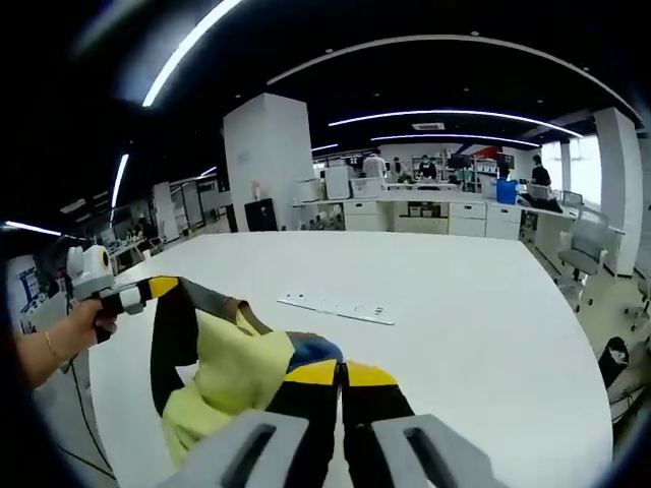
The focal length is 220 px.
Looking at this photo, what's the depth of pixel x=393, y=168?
Around 578.8 cm.
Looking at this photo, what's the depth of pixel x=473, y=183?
Around 431.4 cm.
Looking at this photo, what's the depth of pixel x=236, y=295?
Around 56.6 cm.
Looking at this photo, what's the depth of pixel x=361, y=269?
Around 63.3 cm.
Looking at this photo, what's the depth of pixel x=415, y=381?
Around 25.9 cm.
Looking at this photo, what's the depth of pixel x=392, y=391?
Around 7.5 cm.
